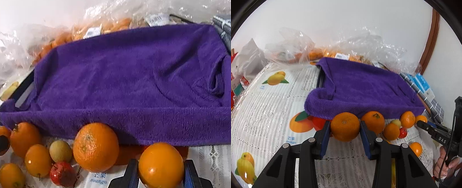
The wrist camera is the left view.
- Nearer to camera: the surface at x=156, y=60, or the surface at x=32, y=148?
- the surface at x=32, y=148
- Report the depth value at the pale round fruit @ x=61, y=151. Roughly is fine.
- 6 in
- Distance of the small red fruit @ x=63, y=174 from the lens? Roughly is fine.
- 5 in
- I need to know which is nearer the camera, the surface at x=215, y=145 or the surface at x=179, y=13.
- the surface at x=215, y=145
